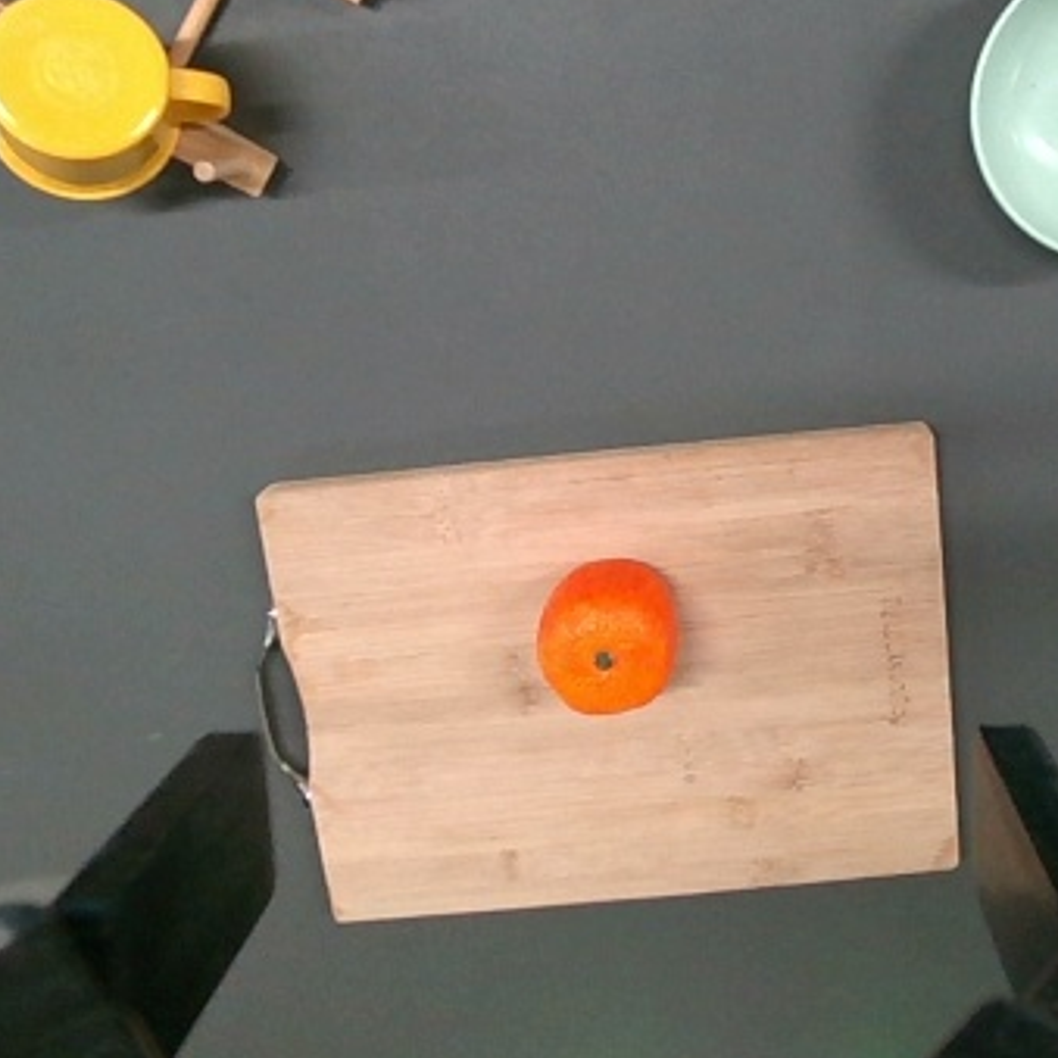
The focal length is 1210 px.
Which is the smaller physical object here, the wooden cutting board at 794,759 or the orange at 607,641? orange
To bring the orange at 607,641 to the wooden cutting board at 794,759, is the motion to the right or to the left in the image? right
